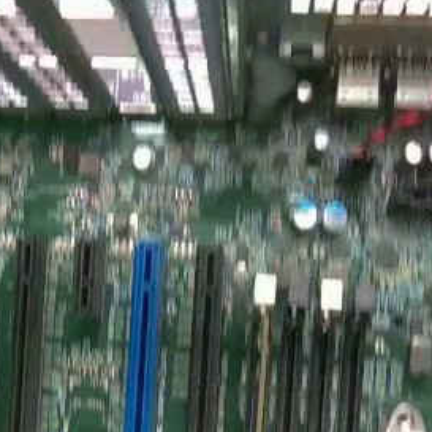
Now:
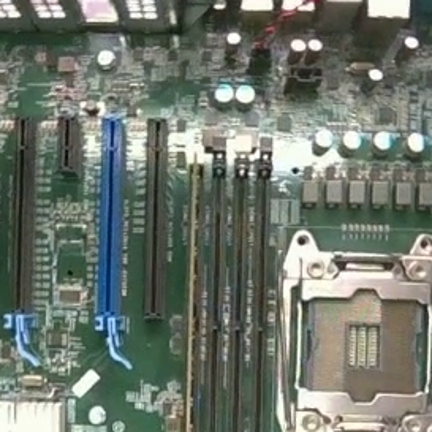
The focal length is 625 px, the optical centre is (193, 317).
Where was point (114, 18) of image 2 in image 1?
[155, 105]
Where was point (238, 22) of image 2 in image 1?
[326, 113]
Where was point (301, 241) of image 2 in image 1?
[403, 419]
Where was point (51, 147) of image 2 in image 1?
[65, 277]
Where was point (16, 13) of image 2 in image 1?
[22, 98]
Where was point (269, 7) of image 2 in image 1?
[375, 98]
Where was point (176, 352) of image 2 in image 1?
out of view
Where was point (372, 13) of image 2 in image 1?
out of view
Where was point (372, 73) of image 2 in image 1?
out of view
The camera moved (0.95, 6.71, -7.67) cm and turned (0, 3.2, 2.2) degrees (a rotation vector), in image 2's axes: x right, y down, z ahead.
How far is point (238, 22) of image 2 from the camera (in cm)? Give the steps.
Match in image 1: (326, 113)
Lens distortion: small
Corrected for the turn = (326, 113) rotated by (0, -3.2, -2.2) degrees = (282, 111)
Disparity in y = 111 - 22 = 89 px
Pixels from centre = 111 - 317 = -206 px
Depth = (focal length * move down - pixels from centre * move ahead) / disparity = (625 * 6.71 - (-206) * (-7.67)) / 89 = (4193.75 - 1580.02) / 89 = 2613.73 / 89 = 29.4 cm
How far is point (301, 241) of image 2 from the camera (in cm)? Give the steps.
Match in image 1: (403, 419)
Lens distortion: small
Corrected for the turn = (403, 419) rotated by (0, -3.2, -2.2) degrees = (369, 410)
Disparity in y = 410 - 241 = 169 px
Pixels from centre = 410 - 317 = 93 px
Depth = (focal length * move down - pixels from centre * move ahead) / disparity = (625 * 6.71 - 93 * (-7.67)) / 169 = (4193.75 - (-713.31)) / 169 = 4907.06 / 169 = 29.0 cm
